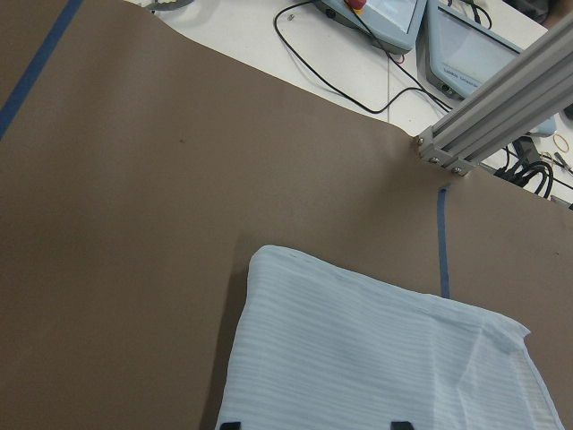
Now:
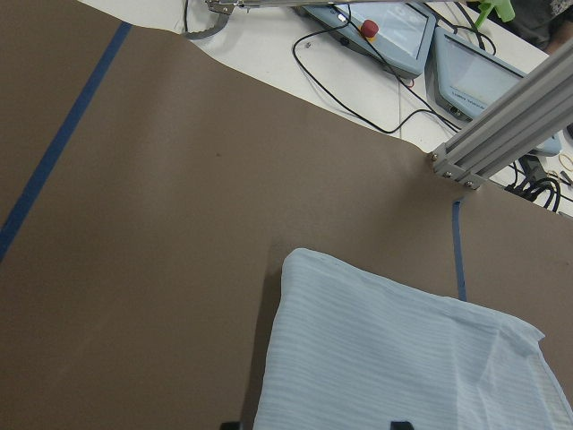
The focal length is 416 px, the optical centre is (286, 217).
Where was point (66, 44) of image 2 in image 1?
[9, 17]
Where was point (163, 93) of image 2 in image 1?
[120, 72]
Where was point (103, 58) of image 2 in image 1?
[52, 33]
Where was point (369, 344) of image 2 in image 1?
[343, 346]
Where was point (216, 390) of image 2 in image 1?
[172, 402]
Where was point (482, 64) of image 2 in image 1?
[477, 39]
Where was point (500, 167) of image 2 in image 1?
[491, 151]
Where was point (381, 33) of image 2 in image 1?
[370, 4]
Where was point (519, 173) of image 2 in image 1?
[512, 155]
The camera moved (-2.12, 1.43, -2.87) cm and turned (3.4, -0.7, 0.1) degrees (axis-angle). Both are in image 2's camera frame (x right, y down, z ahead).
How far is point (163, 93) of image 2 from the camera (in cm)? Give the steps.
In image 1: (120, 72)
Lens distortion: small
With the camera's turn undone = (120, 72) rotated by (-3.4, 0.7, -0.1) degrees = (129, 100)
Disparity in x = 129 - 163 = -34 px
Pixels from centre = 129 - 286 = -157 px
Depth = (focal length · move right - pixels from centre · move ahead) / disparity = (416 · (-2.12) - (-157) · (-2.87)) / (-34) = (-881.92 - 450.59) / (-34) = -1332.51 / (-34) = 39.2 cm
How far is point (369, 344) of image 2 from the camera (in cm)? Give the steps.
In image 1: (343, 346)
Lens distortion: small
With the camera's turn undone = (343, 346) rotated by (-3.4, 0.7, -0.1) degrees = (350, 374)
Disparity in y = 374 - 344 = 30 px
Pixels from centre = 374 - 217 = 157 px
Depth = (focal length · move down - pixels from centre · move ahead) / disparity = (416 · 1.43 - 157 · (-2.87)) / 30 = (594.88 - (-450.59)) / 30 = 1045.47 / 30 = 34.8 cm
